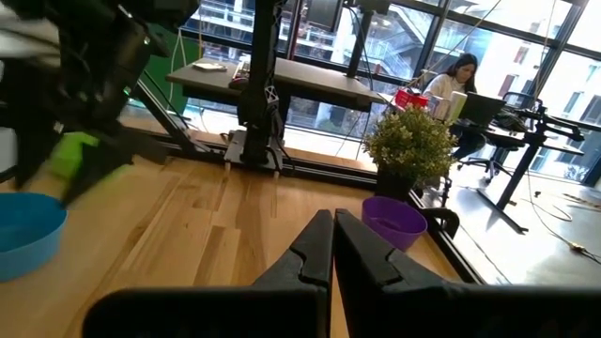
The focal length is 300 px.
<question>You're trying to reach the blue bowl seen at (32, 211). Move left or right?</question>
<answer>Left.</answer>
<question>How far must you still advance to be level with the blue bowl seen at (32, 211) in cm?</question>
<answer>Roughly 23.6 cm.</answer>
